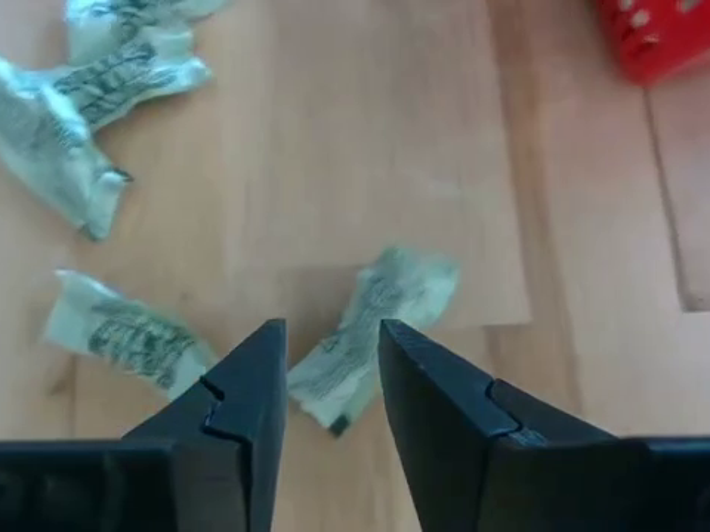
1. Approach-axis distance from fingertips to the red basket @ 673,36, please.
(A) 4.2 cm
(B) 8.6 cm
A
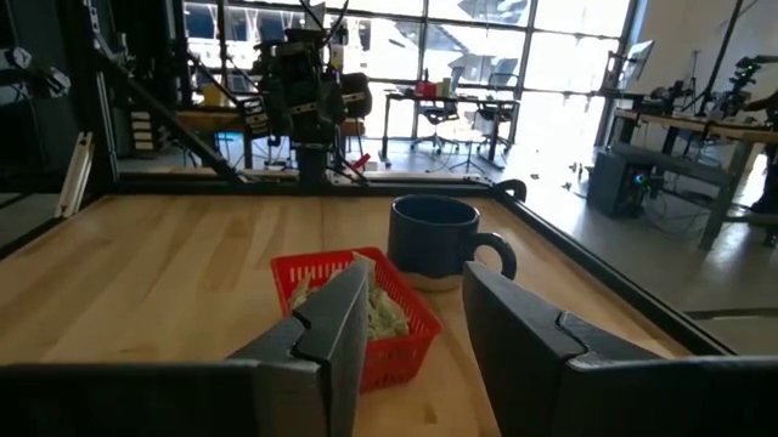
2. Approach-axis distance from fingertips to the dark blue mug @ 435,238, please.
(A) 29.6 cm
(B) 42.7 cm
A
